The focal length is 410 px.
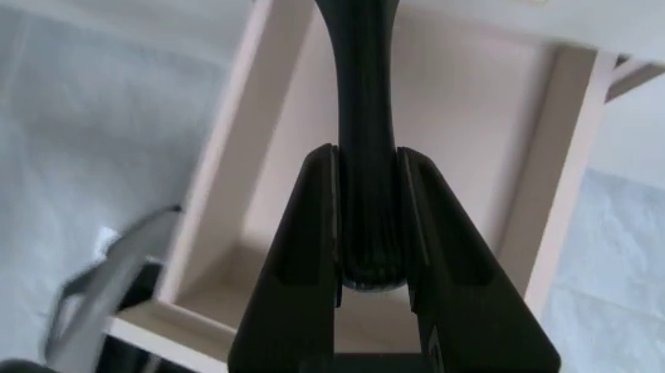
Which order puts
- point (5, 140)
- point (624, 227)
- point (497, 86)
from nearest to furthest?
point (497, 86) → point (624, 227) → point (5, 140)

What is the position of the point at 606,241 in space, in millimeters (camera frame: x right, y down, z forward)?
(523, 105, 775)

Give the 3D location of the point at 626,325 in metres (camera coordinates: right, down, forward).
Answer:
(0.561, 0.266, 0.780)

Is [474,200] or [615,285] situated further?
[615,285]

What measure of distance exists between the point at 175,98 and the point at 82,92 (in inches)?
10.27

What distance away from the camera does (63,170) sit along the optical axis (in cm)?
102.3

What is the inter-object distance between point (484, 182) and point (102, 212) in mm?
891

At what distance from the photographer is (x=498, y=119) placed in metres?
0.518

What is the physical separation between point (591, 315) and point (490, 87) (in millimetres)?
553

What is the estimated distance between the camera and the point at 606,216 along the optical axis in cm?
77.5

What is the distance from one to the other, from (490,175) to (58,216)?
1.026m

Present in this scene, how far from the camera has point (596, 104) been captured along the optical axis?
400 mm

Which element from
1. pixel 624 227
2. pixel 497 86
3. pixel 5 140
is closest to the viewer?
pixel 497 86

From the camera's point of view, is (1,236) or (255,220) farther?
(1,236)

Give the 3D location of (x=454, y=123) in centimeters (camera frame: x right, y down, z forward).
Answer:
(15.9, -8.2, 52.9)

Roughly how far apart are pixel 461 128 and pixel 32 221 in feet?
3.542

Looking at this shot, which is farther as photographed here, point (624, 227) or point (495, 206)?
point (624, 227)

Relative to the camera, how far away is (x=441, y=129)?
1.749ft

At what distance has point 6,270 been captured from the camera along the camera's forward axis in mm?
1077

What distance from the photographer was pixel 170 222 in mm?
872

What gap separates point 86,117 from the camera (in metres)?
1.009

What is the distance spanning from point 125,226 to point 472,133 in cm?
82.9

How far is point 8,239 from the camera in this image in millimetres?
1069
